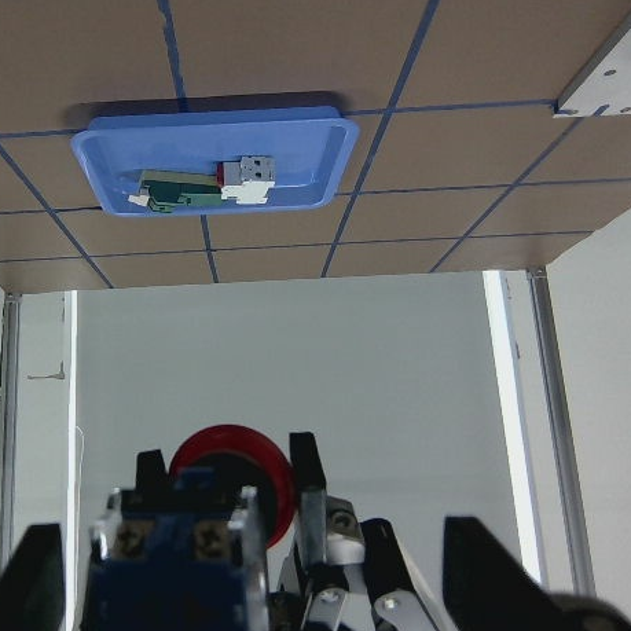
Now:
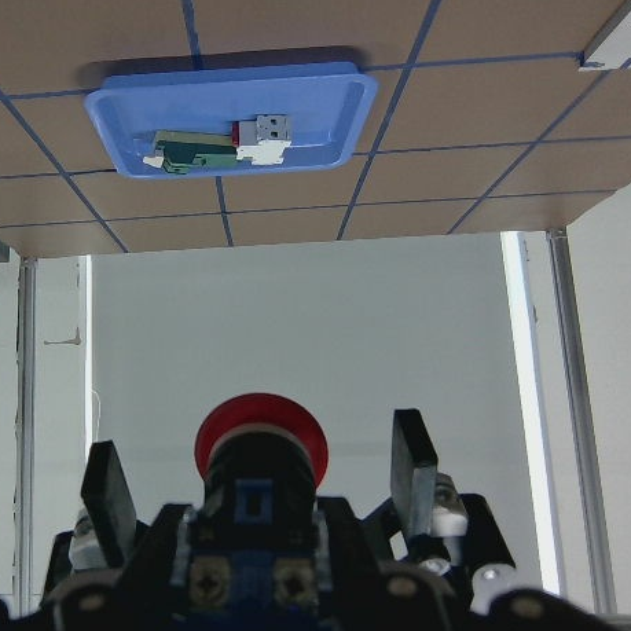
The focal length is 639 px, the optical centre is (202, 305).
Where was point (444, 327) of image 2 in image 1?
[428, 364]
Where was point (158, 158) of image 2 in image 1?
[143, 197]
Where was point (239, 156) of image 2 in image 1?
[224, 195]
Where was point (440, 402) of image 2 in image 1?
[423, 435]
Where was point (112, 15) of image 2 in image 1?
[98, 59]
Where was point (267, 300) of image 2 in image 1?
[252, 335]
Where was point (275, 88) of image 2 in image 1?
[259, 131]
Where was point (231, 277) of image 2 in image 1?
[217, 312]
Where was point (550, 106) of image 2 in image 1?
[527, 150]
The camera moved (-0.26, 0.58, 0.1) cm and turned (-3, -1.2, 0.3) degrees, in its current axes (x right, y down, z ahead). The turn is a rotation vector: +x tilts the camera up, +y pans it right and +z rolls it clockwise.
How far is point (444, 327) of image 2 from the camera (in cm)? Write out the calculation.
Match in image 1: (428, 364)
Lens distortion: small
With the camera's turn undone = (428, 364) rotated by (3, 1.2, -0.3) degrees = (443, 329)
Parallax in y = 329 - 327 = 2 px, too small to triangulate
Estimated depth: about 234.4 cm
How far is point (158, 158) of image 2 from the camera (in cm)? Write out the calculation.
Match in image 1: (143, 197)
Lens distortion: small
With the camera's turn undone = (143, 197) rotated by (3, 1.2, -0.3) degrees = (155, 163)
Parallax in y = 163 - 158 = 5 px, too small to triangulate
Estimated depth: about 86.4 cm
